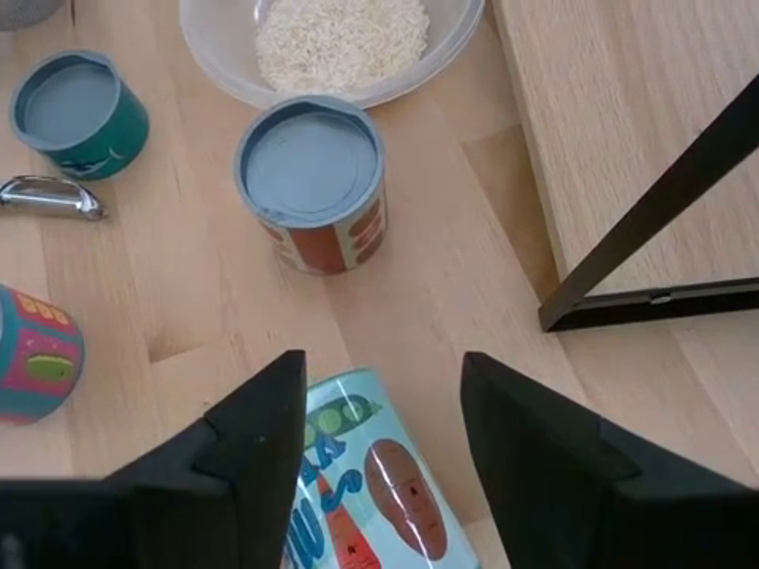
> Is the teal can located at (79, 116) on the left or right of the gripper as seen in the photo? Reply in plain English.
Left.
> How deep is the teal can located at (79, 116) relative to the fingertips, in the gripper's pointing direction? Reply in plain English.
193 millimetres more.
> In the eye-in-hand camera, how far vertically is the teal can located at (79, 116) from the gripper's approach line? Reply in plain English.
Target offset 44 millimetres up.
